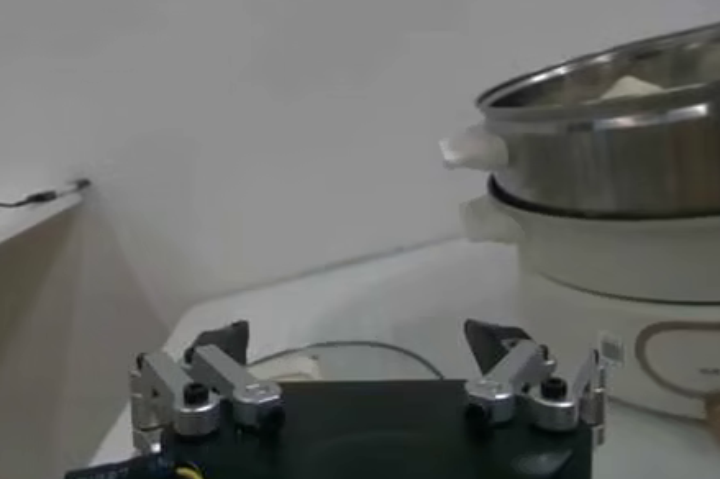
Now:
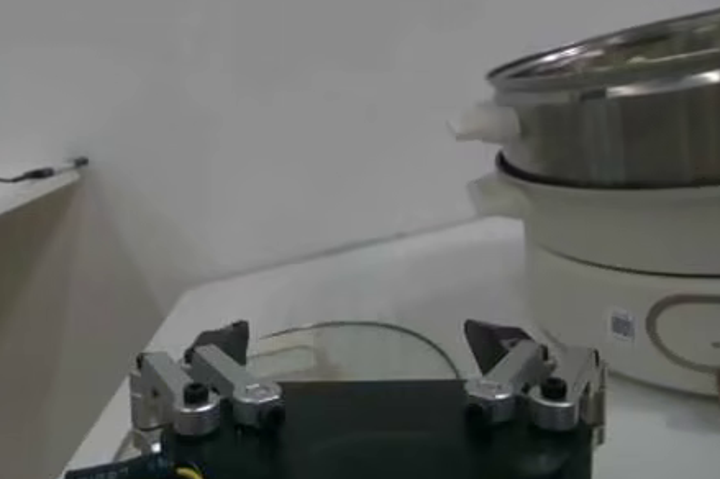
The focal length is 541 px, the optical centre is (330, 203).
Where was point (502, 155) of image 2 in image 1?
[493, 178]
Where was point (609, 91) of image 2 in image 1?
[596, 123]
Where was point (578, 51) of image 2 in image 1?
[567, 70]
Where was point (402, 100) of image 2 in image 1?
[398, 117]
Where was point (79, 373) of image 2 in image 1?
[84, 391]
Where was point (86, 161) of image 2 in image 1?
[87, 183]
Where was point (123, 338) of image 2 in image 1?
[127, 356]
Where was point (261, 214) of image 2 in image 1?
[261, 231]
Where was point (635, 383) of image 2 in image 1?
[626, 406]
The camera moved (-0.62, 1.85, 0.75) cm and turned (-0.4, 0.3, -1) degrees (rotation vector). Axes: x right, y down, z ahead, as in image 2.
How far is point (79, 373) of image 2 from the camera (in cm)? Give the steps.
Same point in image 1: (84, 391)
Lens distortion: small
With the camera's turn undone = (84, 391) rotated by (0.4, -0.3, 1) degrees = (78, 383)
Shift in y = 383 − 373 = 10 px
Pixels from centre = 383 − 203 = 180 px
Depth = (focal length × move down − pixels from centre × move ahead) ÷ shift = (541 × 1.85 − 180 × 0.75) ÷ 10 = (1000.85 − 135) ÷ 10 = 865.85 ÷ 10 = 86.6 cm
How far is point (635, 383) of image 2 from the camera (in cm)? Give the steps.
Same point in image 1: (626, 406)
Lens distortion: small
With the camera's turn undone = (626, 406) rotated by (0.4, -0.3, 1) degrees = (618, 406)
Shift in y = 406 − 383 = 23 px
Pixels from centre = 406 − 203 = 203 px
Depth = (focal length × move down − pixels from centre × move ahead) ÷ shift = (541 × 1.85 − 203 × 0.75) ÷ 23 = (1000.85 − 152.25) ÷ 23 = 848.6 ÷ 23 = 36.9 cm
